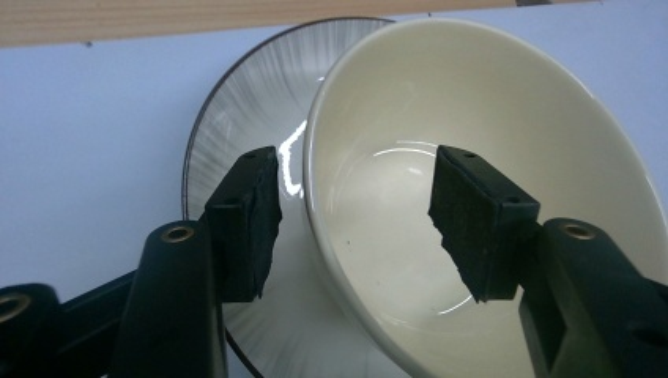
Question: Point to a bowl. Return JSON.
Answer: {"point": [382, 224]}

